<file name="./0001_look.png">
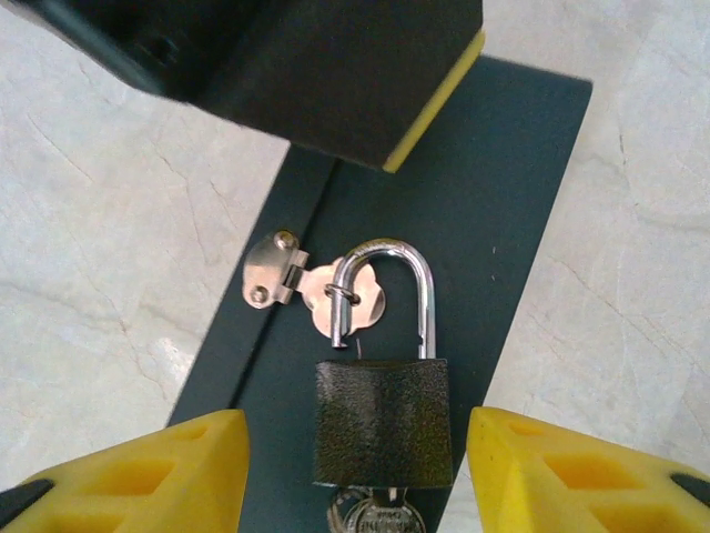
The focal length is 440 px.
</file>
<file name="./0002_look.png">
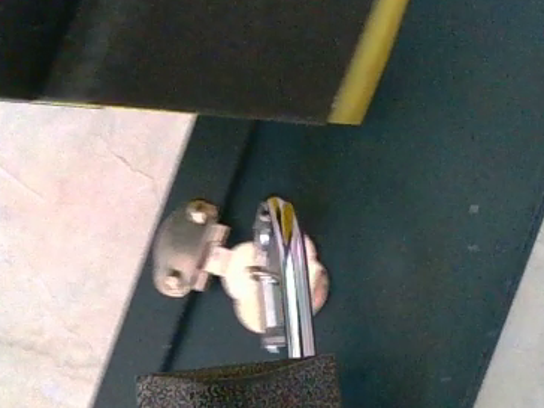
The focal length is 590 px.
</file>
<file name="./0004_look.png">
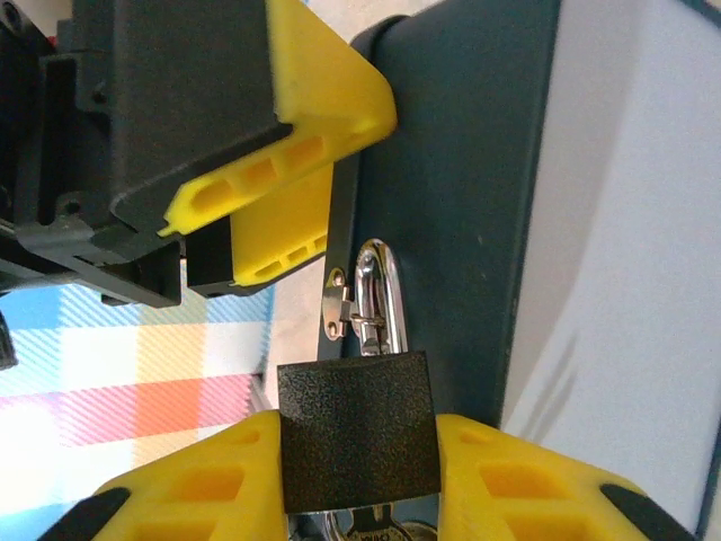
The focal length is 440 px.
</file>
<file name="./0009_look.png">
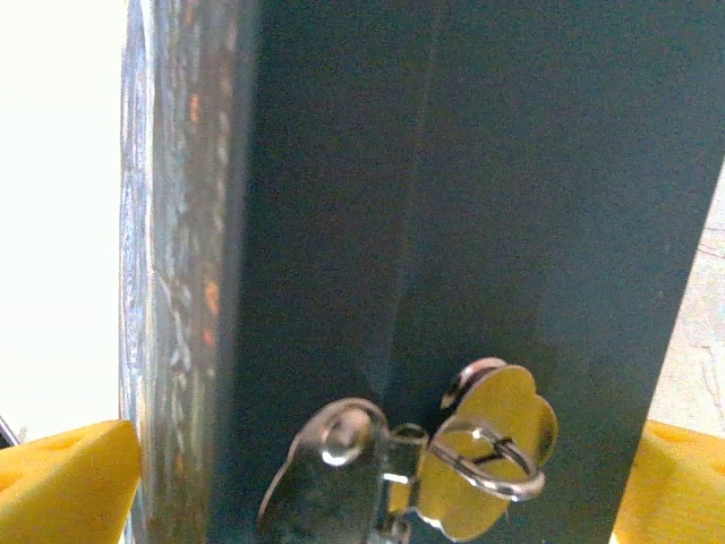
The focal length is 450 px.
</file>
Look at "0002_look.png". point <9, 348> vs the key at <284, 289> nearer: the key at <284, 289>
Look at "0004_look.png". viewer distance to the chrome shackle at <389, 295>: 4.2 in
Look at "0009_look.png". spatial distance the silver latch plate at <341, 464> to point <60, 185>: 12.7 in
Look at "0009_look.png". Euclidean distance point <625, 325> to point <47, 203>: 14.2 in
